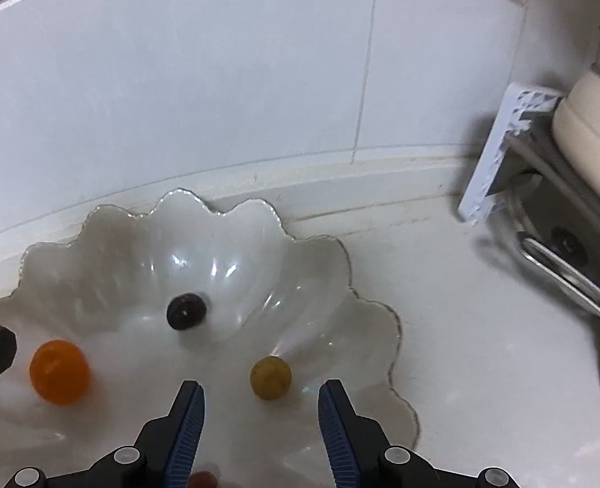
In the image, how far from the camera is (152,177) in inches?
10.59

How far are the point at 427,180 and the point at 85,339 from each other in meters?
0.366

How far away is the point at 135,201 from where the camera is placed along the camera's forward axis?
0.274m

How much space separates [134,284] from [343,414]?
209 mm

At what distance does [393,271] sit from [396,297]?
0.092ft

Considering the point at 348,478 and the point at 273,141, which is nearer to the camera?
the point at 348,478

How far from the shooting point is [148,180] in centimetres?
26.9

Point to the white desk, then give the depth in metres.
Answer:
(482, 337), 0.265 metres

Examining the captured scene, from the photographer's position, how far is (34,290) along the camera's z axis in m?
0.201

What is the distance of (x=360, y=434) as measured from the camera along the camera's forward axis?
81mm

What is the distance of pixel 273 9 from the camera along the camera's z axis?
0.205 metres

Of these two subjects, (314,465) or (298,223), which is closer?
(314,465)

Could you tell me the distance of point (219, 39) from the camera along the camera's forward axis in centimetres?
20.9

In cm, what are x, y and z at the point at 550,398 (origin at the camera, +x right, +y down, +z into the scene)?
(22.7, 12.2, 22.5)

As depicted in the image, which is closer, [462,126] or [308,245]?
[308,245]

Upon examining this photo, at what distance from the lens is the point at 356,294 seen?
0.210 meters

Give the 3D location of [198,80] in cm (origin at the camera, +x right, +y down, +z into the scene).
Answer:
(-7.0, -12.1, 22.6)

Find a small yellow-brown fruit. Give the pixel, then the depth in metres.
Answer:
[270,378], 0.202 metres

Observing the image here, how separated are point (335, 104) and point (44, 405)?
0.330 meters
